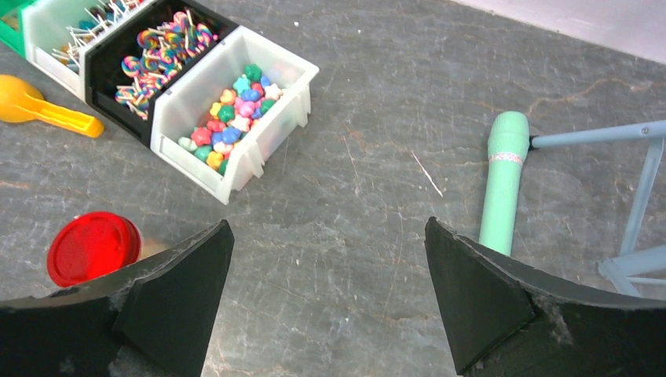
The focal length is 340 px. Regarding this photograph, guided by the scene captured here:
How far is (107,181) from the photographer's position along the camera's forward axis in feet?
1.365

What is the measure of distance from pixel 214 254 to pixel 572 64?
57.3 centimetres

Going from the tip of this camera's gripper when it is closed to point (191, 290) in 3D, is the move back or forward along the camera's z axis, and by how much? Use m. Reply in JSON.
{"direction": "back", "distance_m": 0.044}

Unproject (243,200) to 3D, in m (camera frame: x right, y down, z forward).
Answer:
(-0.104, 0.013, 0.404)

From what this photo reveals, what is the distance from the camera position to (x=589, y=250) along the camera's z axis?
0.379 meters

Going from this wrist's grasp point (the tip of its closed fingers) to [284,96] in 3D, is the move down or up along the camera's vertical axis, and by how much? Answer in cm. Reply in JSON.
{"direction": "up", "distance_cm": 11.8}

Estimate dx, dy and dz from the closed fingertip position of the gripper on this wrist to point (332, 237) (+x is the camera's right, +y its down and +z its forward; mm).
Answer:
(3, 38, 237)

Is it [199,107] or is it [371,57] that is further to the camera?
[371,57]

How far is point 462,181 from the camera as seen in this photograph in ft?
1.355

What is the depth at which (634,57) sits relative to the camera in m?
0.492

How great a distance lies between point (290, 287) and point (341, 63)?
32.0 cm

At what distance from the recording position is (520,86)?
0.472 meters

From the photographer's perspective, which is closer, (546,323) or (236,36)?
(546,323)

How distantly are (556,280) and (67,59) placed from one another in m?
0.598

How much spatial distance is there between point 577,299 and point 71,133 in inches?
21.79

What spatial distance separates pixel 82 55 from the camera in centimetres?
39.8

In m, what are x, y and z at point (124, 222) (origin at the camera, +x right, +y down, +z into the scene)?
(-0.162, 0.026, 0.264)

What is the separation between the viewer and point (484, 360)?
0.093m

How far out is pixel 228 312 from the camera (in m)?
0.354

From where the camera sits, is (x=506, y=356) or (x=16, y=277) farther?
(x=16, y=277)

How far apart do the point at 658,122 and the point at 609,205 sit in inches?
6.38

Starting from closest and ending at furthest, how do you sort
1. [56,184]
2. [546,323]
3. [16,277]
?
[546,323]
[16,277]
[56,184]

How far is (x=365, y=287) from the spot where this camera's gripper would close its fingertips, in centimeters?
23.5

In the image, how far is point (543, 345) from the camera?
67 mm

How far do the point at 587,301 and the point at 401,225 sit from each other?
331 millimetres

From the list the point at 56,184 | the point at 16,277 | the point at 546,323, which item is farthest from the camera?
the point at 56,184

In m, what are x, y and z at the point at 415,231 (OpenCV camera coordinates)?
(0.096, 0.048, 0.388)
